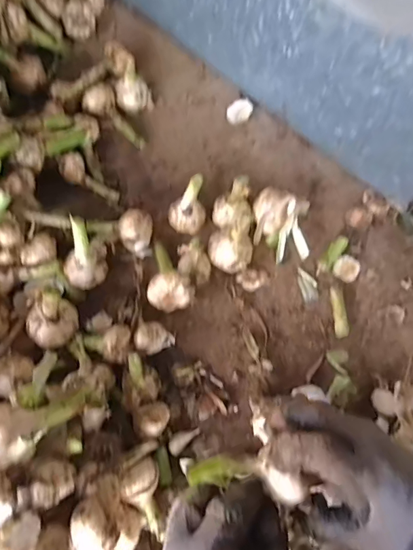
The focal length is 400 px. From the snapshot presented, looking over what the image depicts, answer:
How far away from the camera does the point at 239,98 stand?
69.3 cm

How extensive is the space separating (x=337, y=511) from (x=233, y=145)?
0.54 meters

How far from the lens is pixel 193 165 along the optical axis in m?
0.65

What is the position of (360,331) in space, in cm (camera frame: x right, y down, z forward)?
(21.6, 8.0, 56.6)

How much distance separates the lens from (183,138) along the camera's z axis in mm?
671

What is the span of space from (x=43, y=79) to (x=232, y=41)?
306 mm

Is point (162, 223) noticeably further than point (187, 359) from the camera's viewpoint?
Yes

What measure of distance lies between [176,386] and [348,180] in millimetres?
431

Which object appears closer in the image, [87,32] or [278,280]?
[278,280]

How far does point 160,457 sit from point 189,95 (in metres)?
0.58

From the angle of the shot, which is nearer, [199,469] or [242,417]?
[199,469]

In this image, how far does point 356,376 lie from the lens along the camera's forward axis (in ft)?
1.75

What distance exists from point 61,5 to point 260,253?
1.826ft

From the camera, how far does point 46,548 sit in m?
0.36

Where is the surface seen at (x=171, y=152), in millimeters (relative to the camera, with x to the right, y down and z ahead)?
(-57, -200, 657)

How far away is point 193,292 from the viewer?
0.54 metres

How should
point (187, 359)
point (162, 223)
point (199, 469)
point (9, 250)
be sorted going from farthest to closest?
point (162, 223), point (187, 359), point (9, 250), point (199, 469)

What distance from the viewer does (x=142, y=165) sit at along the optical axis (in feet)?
2.09

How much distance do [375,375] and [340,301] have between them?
0.11 metres

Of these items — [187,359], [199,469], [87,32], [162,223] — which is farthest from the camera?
[87,32]

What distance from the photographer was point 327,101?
58.9cm

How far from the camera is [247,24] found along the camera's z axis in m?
0.60

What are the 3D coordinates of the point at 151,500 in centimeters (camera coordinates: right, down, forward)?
(-6.0, 24.3, 43.5)
